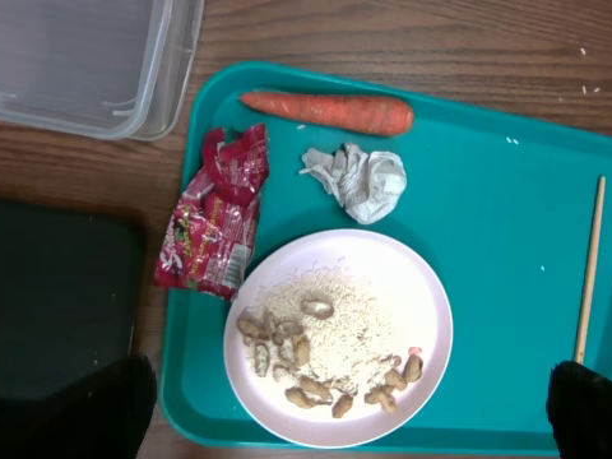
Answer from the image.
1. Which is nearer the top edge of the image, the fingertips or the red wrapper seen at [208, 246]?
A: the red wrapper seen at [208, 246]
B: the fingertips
A: the red wrapper seen at [208, 246]
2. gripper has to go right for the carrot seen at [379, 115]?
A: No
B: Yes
B: Yes
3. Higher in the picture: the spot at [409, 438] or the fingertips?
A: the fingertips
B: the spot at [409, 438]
A: the fingertips
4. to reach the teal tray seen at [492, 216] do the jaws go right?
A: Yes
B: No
A: Yes
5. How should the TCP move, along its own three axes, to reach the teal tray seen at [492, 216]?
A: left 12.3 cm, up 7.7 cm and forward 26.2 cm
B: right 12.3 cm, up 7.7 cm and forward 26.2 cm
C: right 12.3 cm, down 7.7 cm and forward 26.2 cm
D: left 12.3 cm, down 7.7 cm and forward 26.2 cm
C: right 12.3 cm, down 7.7 cm and forward 26.2 cm
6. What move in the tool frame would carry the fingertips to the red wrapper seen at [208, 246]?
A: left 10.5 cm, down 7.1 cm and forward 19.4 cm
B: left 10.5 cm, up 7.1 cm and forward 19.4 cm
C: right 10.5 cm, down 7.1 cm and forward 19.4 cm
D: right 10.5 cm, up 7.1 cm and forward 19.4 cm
A: left 10.5 cm, down 7.1 cm and forward 19.4 cm
